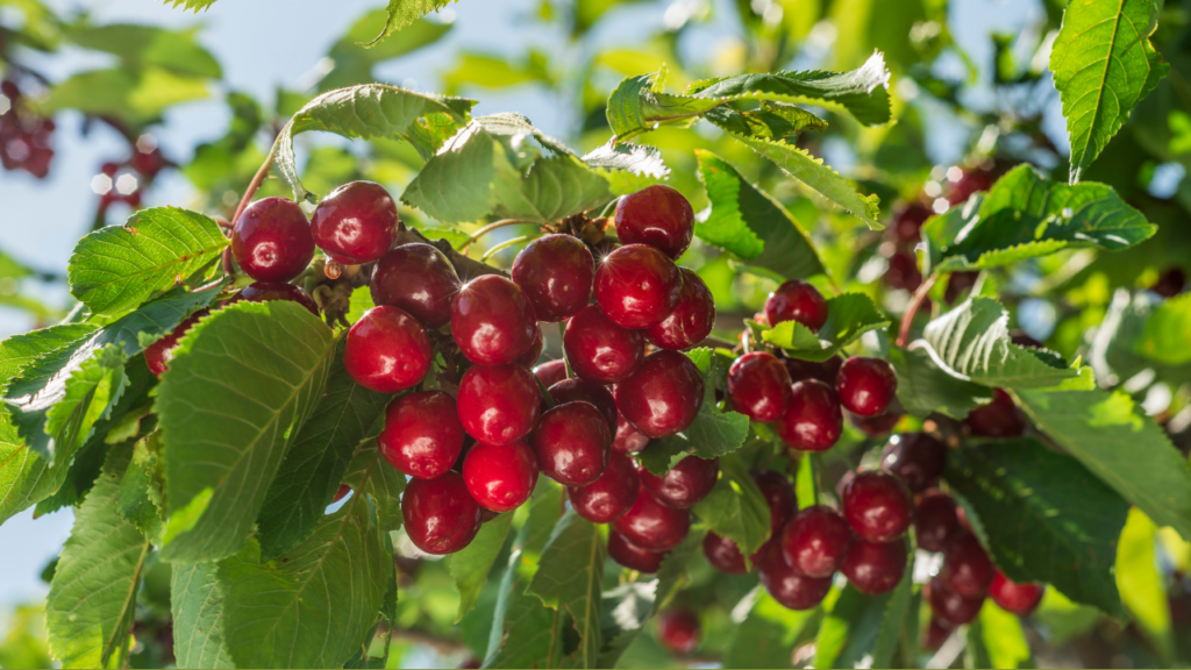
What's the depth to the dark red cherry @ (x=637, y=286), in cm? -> 26.1
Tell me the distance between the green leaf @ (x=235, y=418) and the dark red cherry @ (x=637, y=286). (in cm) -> 10.6
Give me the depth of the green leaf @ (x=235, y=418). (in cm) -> 23.7
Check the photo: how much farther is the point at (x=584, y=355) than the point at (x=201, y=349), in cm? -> 4.5
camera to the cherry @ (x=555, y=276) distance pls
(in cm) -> 27.2
